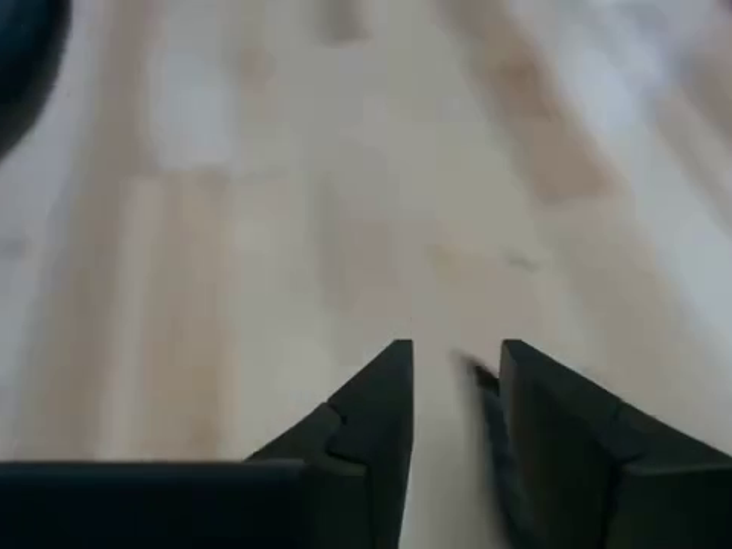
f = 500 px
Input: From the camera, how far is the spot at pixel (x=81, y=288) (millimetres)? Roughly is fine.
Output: 227
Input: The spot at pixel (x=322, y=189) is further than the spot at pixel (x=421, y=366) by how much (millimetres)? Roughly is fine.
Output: 56
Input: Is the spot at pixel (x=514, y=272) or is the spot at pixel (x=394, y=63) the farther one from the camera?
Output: spot at pixel (x=394, y=63)
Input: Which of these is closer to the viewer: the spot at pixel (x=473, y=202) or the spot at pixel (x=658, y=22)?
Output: spot at pixel (x=473, y=202)
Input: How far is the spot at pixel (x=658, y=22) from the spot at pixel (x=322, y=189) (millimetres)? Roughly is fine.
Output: 218
